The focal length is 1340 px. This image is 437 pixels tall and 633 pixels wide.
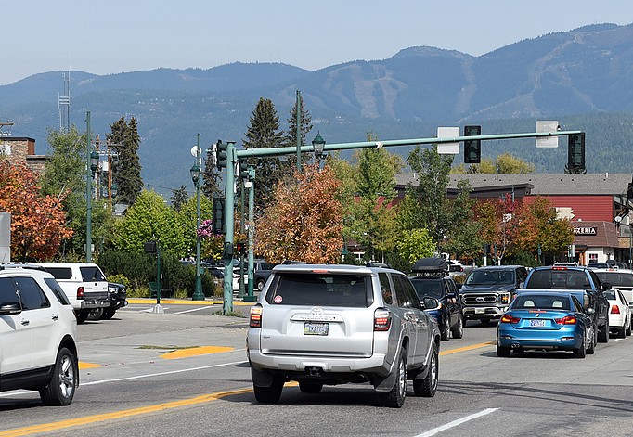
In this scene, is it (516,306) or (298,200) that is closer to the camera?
(516,306)

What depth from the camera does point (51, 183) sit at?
77.9 metres

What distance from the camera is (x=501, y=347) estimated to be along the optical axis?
30245mm

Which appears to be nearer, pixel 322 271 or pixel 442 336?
pixel 322 271

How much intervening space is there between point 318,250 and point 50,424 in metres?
44.9

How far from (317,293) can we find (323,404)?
1.71m

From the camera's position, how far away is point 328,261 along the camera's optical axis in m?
59.8

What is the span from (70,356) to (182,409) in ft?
7.05

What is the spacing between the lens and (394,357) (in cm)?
1806

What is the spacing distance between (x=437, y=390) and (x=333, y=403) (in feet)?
9.48

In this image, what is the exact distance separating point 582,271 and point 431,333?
1781cm

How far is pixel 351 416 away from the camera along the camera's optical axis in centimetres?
1734

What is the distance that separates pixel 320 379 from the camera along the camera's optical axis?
1849 centimetres

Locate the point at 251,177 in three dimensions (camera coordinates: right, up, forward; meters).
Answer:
(-2.70, 1.68, 55.42)

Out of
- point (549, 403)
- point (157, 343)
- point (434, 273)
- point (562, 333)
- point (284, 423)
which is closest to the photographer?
point (284, 423)

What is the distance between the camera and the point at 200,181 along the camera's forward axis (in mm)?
56558

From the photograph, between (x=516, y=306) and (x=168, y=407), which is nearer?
(x=168, y=407)

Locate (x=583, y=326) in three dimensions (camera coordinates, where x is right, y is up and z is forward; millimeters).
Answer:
(5990, -2416, 30201)

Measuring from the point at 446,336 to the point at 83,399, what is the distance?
18.7 meters

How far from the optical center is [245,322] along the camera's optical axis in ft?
147

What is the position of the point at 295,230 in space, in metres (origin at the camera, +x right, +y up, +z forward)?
(-0.96, -0.55, 61.55)

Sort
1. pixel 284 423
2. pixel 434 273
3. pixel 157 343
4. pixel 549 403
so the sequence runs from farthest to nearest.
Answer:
pixel 434 273
pixel 157 343
pixel 549 403
pixel 284 423

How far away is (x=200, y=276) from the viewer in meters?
65.0
